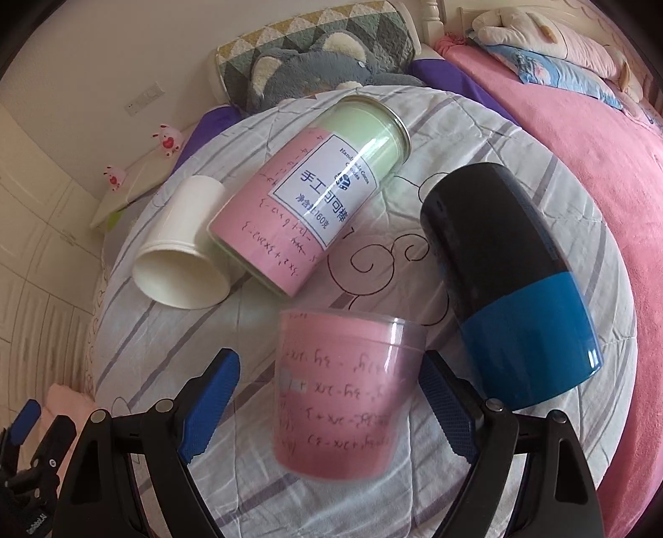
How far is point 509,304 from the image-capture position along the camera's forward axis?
2.99 inches

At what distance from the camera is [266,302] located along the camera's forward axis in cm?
16.9

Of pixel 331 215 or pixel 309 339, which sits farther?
pixel 331 215

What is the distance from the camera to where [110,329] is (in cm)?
20.5

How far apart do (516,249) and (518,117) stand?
0.606 m

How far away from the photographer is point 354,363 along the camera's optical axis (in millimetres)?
87

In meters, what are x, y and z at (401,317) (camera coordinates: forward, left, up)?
(0.142, -0.040, -0.027)

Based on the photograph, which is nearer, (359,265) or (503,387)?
(503,387)

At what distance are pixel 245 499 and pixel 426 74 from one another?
2.905ft

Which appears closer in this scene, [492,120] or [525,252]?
[525,252]

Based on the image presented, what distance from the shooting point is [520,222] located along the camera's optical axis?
85mm

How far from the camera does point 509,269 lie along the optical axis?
0.080m

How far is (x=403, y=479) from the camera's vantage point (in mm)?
98

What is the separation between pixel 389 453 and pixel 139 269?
7.13 inches

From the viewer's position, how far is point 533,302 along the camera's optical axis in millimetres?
70

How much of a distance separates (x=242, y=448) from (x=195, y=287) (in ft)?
0.389

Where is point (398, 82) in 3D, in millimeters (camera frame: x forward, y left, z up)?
(563, -184, 518)
